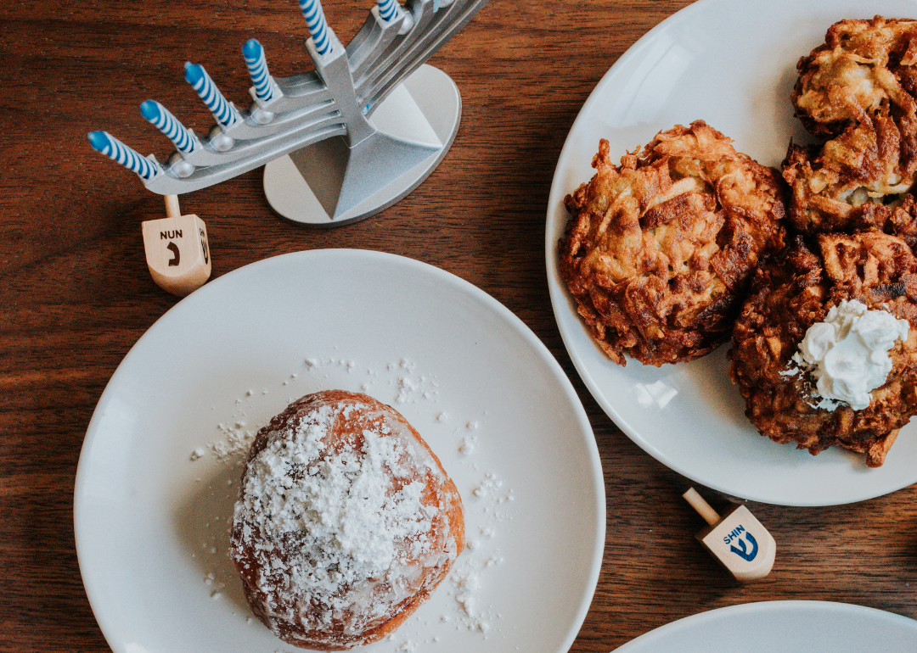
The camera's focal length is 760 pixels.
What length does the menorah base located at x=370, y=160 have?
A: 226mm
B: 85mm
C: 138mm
B
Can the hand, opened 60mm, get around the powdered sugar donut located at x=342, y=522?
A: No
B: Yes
A
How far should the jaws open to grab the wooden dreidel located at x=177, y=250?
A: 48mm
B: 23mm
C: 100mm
B
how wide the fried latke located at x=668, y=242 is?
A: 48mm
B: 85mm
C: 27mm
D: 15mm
B
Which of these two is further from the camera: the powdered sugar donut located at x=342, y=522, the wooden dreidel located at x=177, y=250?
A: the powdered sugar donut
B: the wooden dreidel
B
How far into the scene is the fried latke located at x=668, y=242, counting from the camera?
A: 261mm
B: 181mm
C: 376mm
A
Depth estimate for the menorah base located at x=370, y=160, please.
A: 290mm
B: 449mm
A
